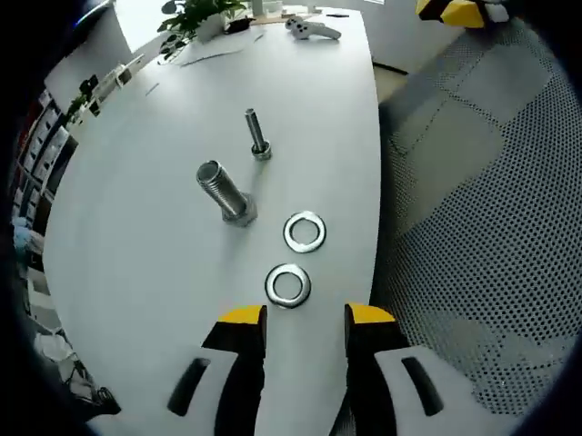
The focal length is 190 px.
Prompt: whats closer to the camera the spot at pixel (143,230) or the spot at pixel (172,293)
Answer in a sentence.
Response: Of the spot at pixel (143,230) and the spot at pixel (172,293), the one in front from the camera's view is the spot at pixel (172,293).

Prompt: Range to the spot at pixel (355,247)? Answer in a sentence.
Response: The spot at pixel (355,247) appears at a camera distance of 15.6 cm.

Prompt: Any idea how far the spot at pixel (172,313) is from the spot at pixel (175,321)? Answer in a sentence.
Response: The spot at pixel (172,313) and the spot at pixel (175,321) are 0.8 cm apart.

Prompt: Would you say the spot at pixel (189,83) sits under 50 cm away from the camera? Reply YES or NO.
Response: YES.

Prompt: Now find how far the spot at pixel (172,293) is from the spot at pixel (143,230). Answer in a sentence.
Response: Going straight from the spot at pixel (143,230) to the spot at pixel (172,293) covers 8.9 cm.

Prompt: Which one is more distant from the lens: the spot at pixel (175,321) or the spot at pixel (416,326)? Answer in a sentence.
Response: For the spot at pixel (175,321) versus the spot at pixel (416,326), the deeper object is the spot at pixel (175,321).

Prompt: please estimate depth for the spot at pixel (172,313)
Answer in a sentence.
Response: Along the camera's viewing axis, the spot at pixel (172,313) is 13.8 cm out.

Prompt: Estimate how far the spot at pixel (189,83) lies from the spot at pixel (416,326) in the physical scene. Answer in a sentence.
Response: The Euclidean distance from the spot at pixel (416,326) to the spot at pixel (189,83) measures 54.2 cm.

